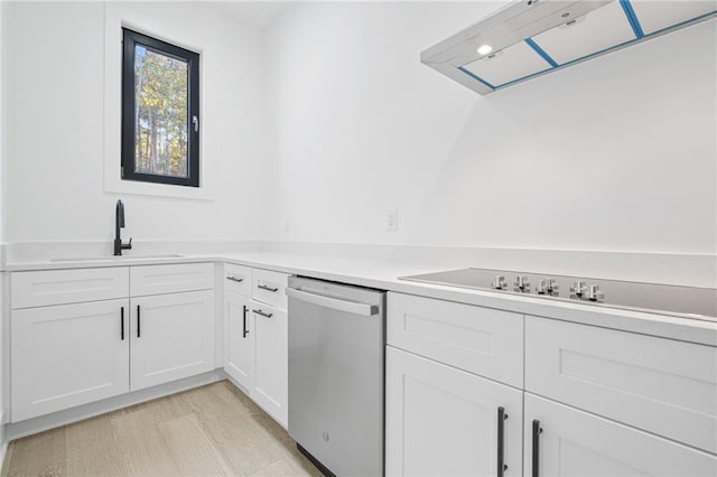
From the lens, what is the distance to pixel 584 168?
4.03 ft

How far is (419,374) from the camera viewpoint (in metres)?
1.06

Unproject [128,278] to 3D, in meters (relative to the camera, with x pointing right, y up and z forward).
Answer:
(-1.30, -0.22, 1.96)

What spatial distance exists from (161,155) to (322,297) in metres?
2.02

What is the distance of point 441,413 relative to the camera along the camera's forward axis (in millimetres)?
1009

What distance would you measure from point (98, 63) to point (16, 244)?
123cm

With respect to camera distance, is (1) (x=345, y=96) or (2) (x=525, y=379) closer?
(2) (x=525, y=379)

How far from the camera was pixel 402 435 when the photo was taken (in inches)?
43.8

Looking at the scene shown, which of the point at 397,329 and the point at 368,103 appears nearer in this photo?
the point at 397,329

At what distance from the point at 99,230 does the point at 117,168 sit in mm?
423

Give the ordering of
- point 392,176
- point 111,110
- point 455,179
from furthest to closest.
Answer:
point 111,110 → point 392,176 → point 455,179

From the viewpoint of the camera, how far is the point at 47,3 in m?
2.08

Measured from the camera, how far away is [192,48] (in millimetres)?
2697

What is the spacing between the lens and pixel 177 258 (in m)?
2.15

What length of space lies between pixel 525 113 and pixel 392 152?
70cm

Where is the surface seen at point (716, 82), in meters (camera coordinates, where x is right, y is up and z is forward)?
(1.01, 0.44, 0.99)

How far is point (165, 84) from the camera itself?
2625 millimetres

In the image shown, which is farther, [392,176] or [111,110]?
[111,110]

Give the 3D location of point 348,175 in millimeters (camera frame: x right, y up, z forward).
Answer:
(-59, 391, 2154)

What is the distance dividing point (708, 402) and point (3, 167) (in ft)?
9.33

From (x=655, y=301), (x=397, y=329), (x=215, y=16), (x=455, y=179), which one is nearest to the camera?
(x=655, y=301)

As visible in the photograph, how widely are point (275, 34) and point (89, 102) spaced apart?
148 cm

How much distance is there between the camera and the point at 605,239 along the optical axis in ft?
3.87
